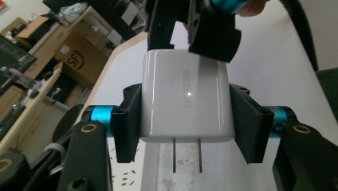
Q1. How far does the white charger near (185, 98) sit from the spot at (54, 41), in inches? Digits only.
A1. 107.4

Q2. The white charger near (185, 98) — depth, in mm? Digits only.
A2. 82

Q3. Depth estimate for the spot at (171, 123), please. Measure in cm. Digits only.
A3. 7.9

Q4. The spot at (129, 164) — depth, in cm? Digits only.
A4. 23.6

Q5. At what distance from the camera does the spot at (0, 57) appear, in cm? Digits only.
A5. 127.5

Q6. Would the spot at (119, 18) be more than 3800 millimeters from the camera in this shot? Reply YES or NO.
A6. NO

